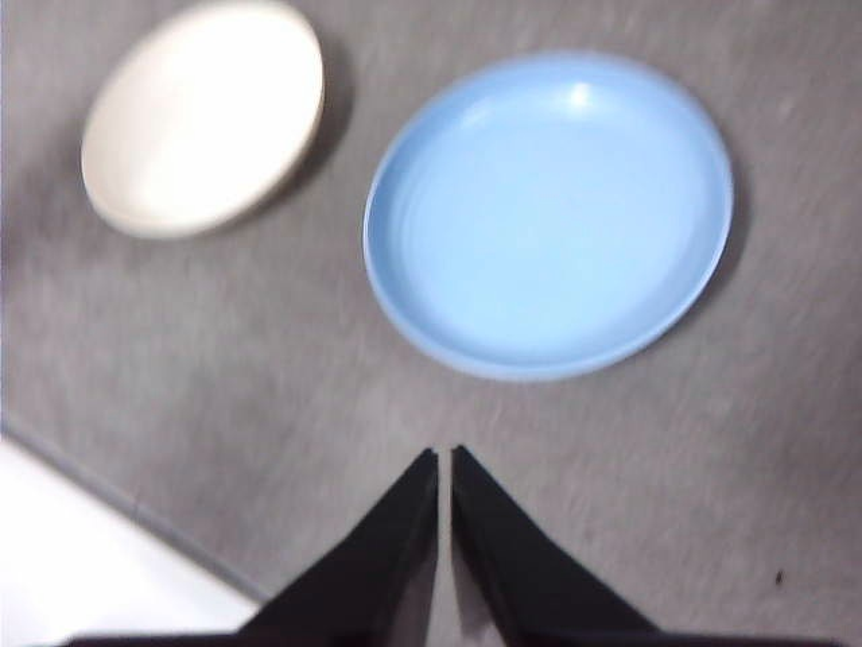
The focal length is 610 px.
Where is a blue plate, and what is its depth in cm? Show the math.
Location: (548, 208)
Endpoints: (365, 217), (730, 217)
Apparent size = 730 - 365 = 365 px
Real size ≈ 19.9 cm
Depth = focal length · real size / apparent size = 610 · 19.9 / 365 = 33.3 cm
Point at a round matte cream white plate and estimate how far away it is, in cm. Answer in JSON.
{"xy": [205, 117], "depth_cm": 45.4}
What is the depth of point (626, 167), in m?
0.347
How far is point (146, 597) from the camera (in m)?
0.347
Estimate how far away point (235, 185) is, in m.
0.419
